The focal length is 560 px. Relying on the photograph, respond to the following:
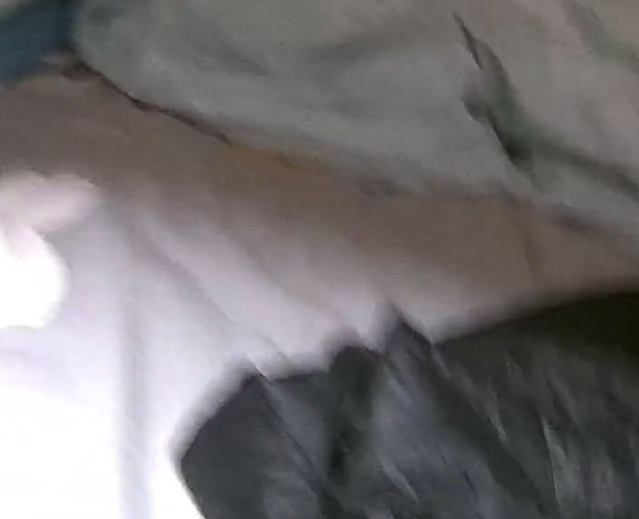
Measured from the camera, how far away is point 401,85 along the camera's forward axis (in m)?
0.408

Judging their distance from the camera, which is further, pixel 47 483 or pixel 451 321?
pixel 451 321

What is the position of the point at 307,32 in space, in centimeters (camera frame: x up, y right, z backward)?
(19.2, -1.0, -43.6)

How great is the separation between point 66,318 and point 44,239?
6.4 cm

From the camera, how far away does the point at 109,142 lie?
1.200 ft

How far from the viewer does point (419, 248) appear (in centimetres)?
35.0

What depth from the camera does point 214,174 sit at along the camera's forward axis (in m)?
0.356

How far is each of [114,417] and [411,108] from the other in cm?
31.1

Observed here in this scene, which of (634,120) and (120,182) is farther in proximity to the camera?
(634,120)

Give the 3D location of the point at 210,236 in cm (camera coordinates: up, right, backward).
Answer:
(1.4, -5.8, -29.9)

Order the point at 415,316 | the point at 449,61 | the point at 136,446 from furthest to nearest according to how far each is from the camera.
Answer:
the point at 449,61
the point at 415,316
the point at 136,446

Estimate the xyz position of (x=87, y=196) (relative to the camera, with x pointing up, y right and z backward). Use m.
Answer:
(0.042, -0.134, -0.306)

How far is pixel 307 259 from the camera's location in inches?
11.96

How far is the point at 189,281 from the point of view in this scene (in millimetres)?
264

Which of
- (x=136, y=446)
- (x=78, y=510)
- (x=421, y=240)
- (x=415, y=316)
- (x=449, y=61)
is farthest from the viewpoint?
(x=449, y=61)

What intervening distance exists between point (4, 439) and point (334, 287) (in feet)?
0.583

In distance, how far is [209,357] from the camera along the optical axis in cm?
22.7

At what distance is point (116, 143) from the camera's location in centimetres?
36.6

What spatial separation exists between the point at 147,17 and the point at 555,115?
361 millimetres

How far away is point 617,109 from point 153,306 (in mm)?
417

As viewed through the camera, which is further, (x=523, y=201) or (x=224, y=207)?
(x=523, y=201)

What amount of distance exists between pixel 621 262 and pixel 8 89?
1.829 ft

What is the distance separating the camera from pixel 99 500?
0.162 metres
